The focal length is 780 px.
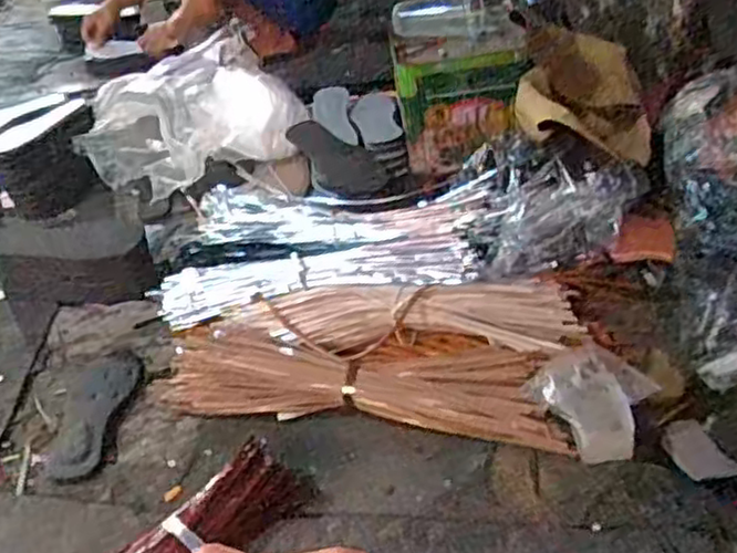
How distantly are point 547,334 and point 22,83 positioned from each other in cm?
159.7

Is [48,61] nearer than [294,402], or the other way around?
[294,402]

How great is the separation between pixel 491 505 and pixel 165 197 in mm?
854

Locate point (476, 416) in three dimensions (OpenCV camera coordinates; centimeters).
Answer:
(13.5, 17.5, 97.1)

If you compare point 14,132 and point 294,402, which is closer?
point 294,402

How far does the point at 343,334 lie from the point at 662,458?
42.8 centimetres

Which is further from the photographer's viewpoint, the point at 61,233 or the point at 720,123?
the point at 61,233

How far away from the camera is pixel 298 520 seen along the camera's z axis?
2.876 feet

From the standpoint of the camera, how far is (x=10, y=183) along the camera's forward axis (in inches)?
59.09

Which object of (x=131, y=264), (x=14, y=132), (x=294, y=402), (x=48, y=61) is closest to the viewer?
(x=294, y=402)

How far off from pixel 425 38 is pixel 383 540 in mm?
852

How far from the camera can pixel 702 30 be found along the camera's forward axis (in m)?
1.159

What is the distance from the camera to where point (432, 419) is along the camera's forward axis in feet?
3.224

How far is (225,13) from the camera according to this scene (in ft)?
6.194

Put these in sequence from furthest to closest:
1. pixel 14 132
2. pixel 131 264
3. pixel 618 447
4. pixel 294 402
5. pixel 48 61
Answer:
pixel 48 61, pixel 14 132, pixel 131 264, pixel 294 402, pixel 618 447

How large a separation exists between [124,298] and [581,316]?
0.729m

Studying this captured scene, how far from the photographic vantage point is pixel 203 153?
1.493m

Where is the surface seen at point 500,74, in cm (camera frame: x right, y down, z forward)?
(22.3, -34.0, 130.9)

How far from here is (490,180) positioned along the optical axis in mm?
1220

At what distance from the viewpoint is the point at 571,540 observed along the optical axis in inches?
32.43

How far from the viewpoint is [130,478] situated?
3.199 feet

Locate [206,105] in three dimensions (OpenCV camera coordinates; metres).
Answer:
(-0.313, -0.330, 1.501)

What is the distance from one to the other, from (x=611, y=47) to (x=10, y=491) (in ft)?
3.951
